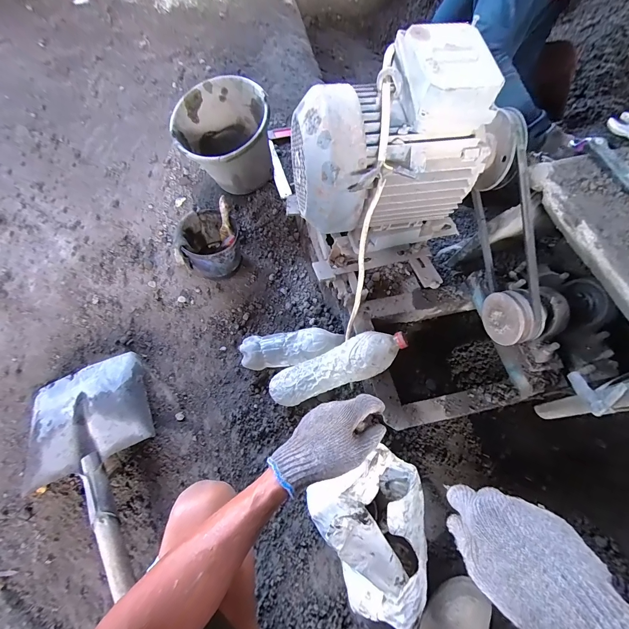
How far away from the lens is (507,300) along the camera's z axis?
1.866 ft

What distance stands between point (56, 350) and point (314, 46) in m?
1.924

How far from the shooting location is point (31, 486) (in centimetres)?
56.4

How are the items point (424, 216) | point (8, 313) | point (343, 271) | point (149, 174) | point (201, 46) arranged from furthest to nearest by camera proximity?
1. point (201, 46)
2. point (149, 174)
3. point (8, 313)
4. point (343, 271)
5. point (424, 216)

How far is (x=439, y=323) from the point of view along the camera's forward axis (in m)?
0.811

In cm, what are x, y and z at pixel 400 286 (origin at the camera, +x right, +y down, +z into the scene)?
(20.5, -6.7, 73.3)

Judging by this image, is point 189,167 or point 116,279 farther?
point 189,167

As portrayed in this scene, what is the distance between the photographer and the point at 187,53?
130.7cm

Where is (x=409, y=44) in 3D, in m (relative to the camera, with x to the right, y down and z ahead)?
(0.134, -0.381, 0.434)

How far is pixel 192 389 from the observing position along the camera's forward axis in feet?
2.445

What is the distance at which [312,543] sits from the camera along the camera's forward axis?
0.600 meters

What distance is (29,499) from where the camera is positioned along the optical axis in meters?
0.617

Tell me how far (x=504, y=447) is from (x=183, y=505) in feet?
2.404

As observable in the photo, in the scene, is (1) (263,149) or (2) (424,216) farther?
(1) (263,149)

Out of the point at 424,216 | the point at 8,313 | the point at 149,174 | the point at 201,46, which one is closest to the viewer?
the point at 424,216

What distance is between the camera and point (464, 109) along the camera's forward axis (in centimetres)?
43.2

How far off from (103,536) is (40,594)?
0.185 meters

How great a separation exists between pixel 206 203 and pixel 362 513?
0.936 metres

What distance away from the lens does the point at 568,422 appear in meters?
0.764

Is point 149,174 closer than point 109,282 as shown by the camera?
No

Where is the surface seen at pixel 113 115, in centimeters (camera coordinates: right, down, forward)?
(-72.7, -71.8, 111.3)

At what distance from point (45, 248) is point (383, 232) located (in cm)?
94.2
